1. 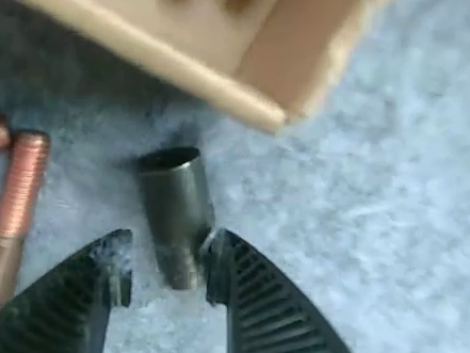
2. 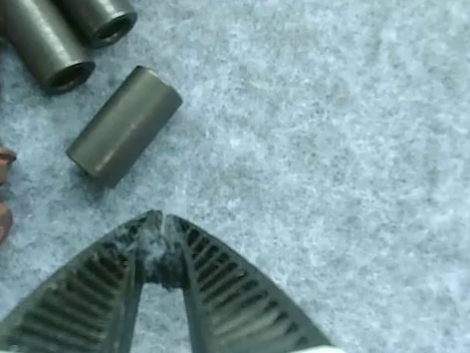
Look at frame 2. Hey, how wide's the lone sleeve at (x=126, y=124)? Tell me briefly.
Around 0.7 inches across.
